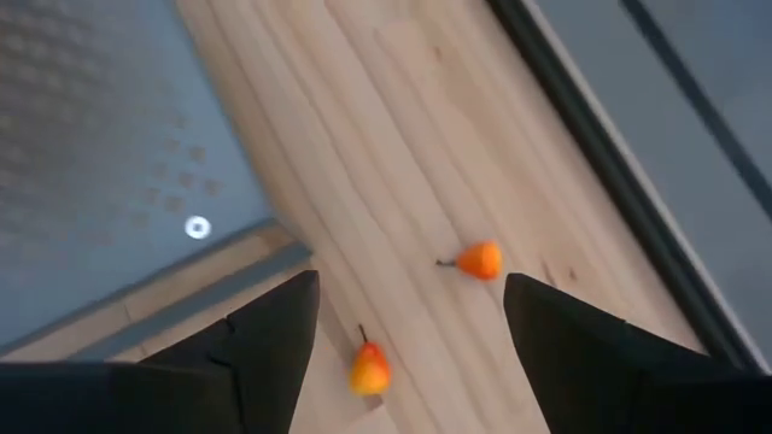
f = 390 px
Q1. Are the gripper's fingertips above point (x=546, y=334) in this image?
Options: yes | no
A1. yes

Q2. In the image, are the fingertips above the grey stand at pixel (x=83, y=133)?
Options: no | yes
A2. no

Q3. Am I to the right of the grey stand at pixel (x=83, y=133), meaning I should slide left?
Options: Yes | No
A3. Yes

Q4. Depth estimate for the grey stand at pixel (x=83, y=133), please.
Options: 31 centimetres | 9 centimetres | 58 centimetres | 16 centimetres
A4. 16 centimetres

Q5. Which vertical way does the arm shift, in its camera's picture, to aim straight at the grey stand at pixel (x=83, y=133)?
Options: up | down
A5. up

